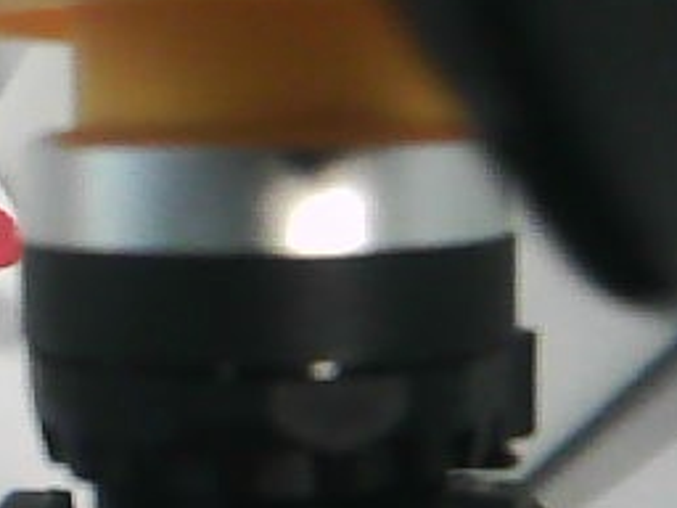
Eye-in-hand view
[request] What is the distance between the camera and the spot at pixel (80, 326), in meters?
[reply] About 0.078 meters.
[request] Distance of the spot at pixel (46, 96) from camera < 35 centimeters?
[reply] No
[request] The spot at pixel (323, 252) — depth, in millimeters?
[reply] 76 millimeters.
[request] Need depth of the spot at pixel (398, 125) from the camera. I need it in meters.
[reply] 0.077 meters from the camera.
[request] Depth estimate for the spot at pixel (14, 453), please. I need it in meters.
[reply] Maybe 0.602 meters.
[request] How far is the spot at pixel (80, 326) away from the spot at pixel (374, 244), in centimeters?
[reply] It comes to 1.9 centimeters.
